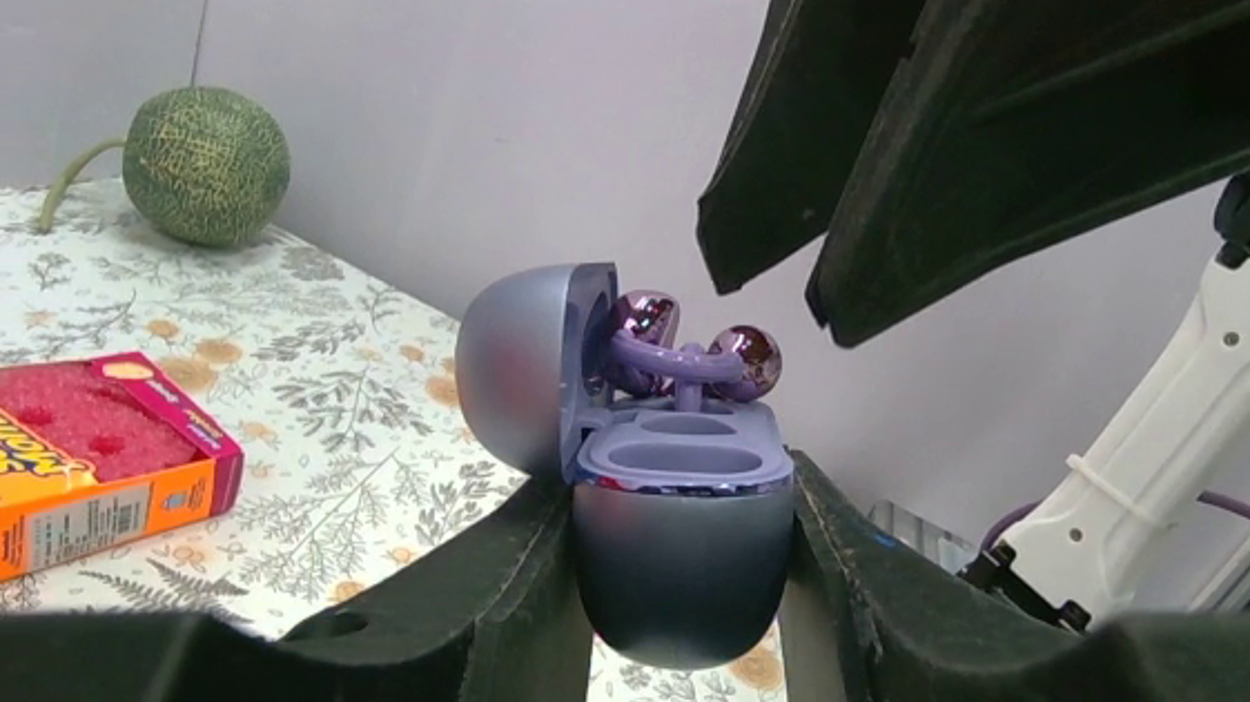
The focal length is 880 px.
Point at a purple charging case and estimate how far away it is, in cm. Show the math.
Pixel: (680, 491)
Opposite edges: (528, 270), (756, 640)
Apparent size = √((756 − 528)² + (640 − 270)²) = 435 px
True size ≈ 5.2 cm
Distance from the camera = focal length × true size ÷ apparent size = 880 × 5.2 ÷ 435 = 10.5 cm
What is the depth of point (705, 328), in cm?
77.7
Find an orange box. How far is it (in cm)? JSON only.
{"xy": [61, 513], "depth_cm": 38.4}
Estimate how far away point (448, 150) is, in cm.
77.5
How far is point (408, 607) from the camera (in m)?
0.080
